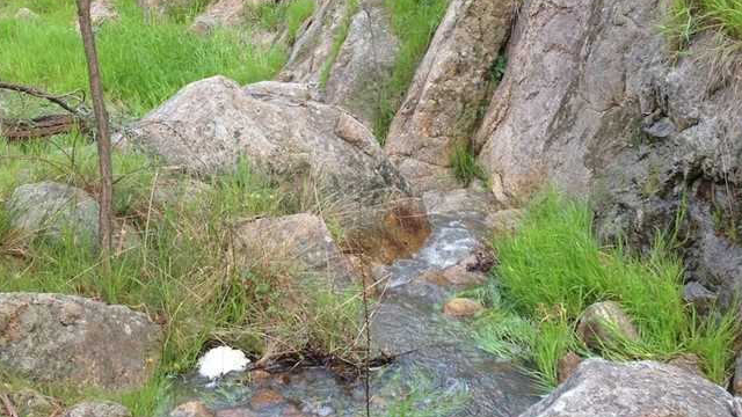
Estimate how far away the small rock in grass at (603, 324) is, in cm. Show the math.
Edge pixels: (575, 330), (637, 330)
Physical span: about 25.5 cm
Apparent span = 637 - 575 = 62 px
Focal length: about 950 px
Depth = focal length * physical span / apparent span = 950 * 25.5 / 62 = 390.7 cm
